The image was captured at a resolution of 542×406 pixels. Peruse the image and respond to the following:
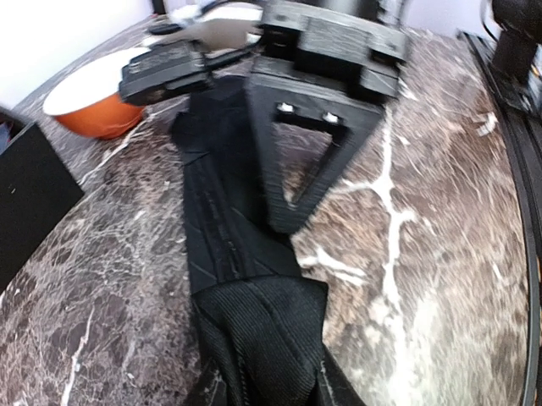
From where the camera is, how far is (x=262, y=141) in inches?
5.30

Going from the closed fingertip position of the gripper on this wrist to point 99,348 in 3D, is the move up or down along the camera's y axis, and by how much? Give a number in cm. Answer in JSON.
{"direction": "down", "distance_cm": 2.5}

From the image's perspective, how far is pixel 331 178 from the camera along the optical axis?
0.457 ft

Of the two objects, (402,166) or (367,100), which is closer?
(367,100)

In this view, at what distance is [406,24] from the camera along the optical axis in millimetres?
467

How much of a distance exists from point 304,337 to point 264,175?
0.085 metres

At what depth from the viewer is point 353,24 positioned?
0.307 ft

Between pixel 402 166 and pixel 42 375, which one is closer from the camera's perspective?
pixel 42 375

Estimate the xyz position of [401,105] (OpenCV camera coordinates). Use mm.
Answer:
(130, -93, 241)

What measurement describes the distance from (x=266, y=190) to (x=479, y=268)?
0.135 meters

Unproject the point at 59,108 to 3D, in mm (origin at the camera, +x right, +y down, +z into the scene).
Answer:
(-191, -90, 216)

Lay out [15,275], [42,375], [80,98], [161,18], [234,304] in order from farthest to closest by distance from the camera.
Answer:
[161,18] → [80,98] → [15,275] → [42,375] → [234,304]

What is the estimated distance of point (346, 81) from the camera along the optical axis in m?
0.118

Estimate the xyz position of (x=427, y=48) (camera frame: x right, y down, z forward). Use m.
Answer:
(0.239, -0.228, 0.337)

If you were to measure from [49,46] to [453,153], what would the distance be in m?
0.683

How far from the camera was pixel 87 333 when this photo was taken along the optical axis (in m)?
0.134

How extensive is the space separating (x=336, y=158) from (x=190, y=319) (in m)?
0.109

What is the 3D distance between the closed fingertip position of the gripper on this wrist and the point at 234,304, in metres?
0.026

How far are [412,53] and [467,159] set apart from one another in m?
0.216

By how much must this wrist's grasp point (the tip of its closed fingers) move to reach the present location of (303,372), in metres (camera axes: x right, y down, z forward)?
(0.008, -0.010, -0.025)

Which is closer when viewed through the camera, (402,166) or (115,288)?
(115,288)

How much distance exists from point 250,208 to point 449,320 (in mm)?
132

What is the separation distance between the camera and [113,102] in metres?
0.202

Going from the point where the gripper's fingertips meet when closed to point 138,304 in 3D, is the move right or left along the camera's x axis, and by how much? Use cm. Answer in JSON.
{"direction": "left", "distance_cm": 7.2}

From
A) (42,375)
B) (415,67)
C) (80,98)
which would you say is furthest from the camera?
(415,67)

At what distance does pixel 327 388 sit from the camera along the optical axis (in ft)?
0.201

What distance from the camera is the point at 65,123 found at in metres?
0.200
